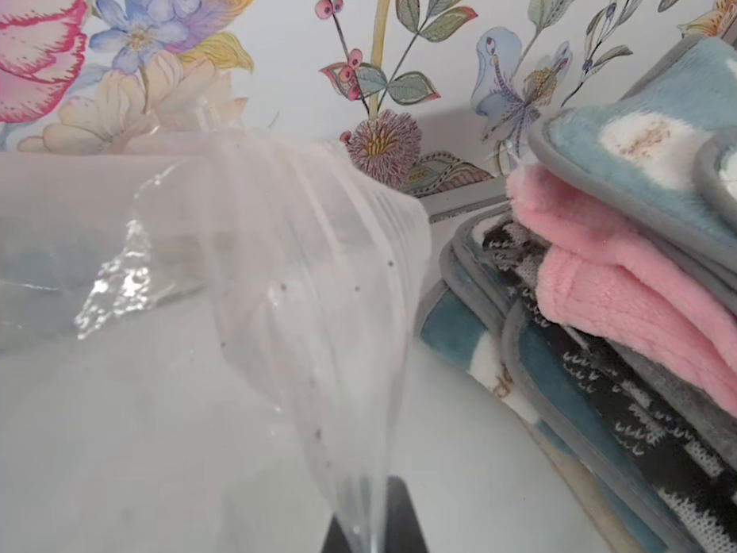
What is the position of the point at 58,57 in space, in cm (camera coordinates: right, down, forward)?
(-15.4, -10.3, 25.8)

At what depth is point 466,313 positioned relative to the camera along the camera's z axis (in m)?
0.336

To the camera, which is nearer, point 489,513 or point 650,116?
point 650,116

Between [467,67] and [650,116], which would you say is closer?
[650,116]

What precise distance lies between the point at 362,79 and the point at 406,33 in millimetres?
43

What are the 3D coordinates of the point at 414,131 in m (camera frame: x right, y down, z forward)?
(0.040, -0.117, 0.443)

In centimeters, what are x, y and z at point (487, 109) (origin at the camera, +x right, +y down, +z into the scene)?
(11.1, -14.7, 48.2)

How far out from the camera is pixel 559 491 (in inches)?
13.13

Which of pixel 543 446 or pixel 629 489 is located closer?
pixel 629 489

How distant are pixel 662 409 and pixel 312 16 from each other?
280mm

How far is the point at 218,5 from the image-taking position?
0.281m

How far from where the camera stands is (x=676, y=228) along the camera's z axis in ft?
0.694

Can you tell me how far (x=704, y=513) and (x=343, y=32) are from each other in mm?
314

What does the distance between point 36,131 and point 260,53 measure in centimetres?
12.7

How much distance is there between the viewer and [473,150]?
0.510m

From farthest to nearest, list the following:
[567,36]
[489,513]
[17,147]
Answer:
1. [567,36]
2. [489,513]
3. [17,147]

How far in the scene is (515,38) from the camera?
16.89 inches

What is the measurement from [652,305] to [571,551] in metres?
0.157

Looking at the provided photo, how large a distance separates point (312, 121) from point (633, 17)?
34.9 centimetres

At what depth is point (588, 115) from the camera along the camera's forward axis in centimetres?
26.9

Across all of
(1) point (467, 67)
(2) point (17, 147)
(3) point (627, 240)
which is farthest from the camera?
(1) point (467, 67)

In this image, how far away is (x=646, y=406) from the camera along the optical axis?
0.272 m

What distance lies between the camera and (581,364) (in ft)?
0.962
